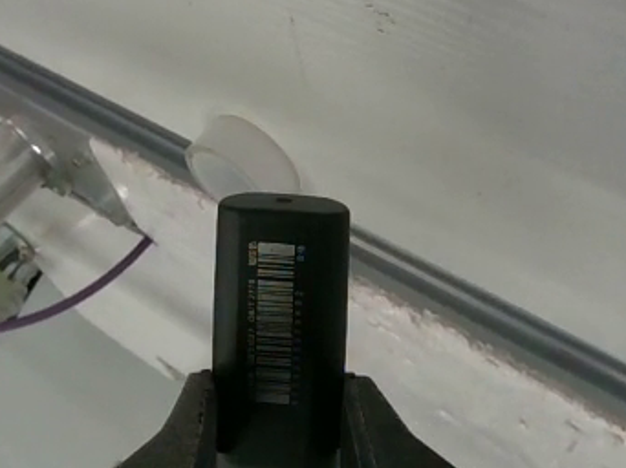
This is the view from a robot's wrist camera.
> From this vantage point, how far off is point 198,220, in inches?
approximately 16.1 inches
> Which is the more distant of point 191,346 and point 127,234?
point 191,346
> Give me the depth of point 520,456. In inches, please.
approximately 14.3 inches
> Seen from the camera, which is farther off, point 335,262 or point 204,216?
point 204,216
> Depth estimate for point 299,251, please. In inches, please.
approximately 5.0 inches
